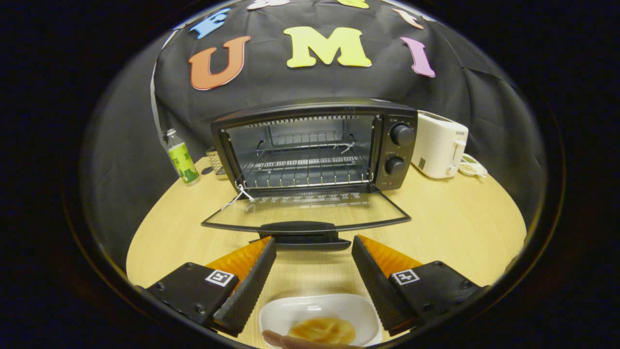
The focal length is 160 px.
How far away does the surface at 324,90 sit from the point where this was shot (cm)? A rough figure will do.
It's about 50cm away.
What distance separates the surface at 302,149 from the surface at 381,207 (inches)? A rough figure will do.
Approximately 10in.
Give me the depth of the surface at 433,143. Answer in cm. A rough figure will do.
About 27cm.
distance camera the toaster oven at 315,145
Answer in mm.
About 423mm.
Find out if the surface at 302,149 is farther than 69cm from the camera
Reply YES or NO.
NO
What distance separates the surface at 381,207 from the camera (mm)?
I'd estimate 269mm.
